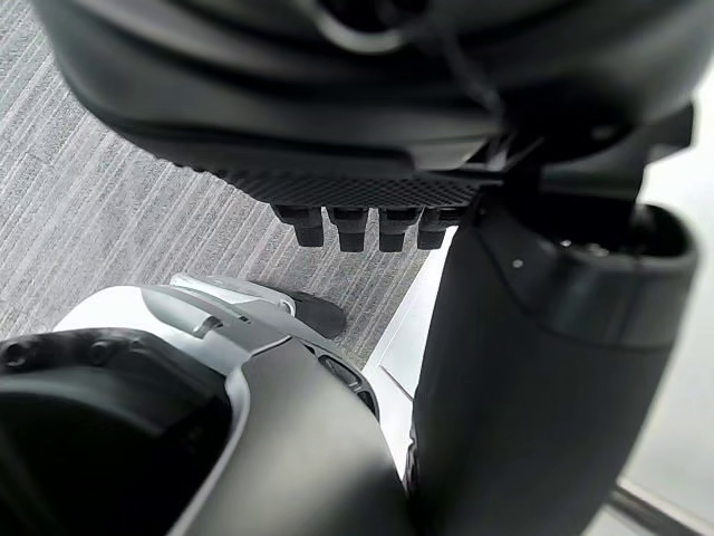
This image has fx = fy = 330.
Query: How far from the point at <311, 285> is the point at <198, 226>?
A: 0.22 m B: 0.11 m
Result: A
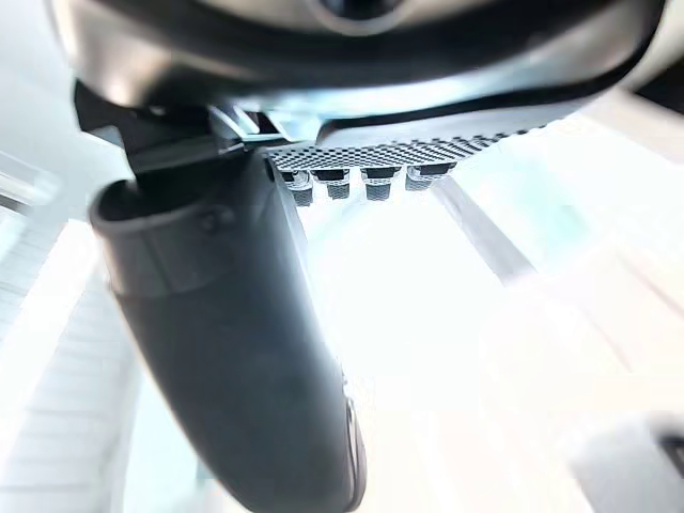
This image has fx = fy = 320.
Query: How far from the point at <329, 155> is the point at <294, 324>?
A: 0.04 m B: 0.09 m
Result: A
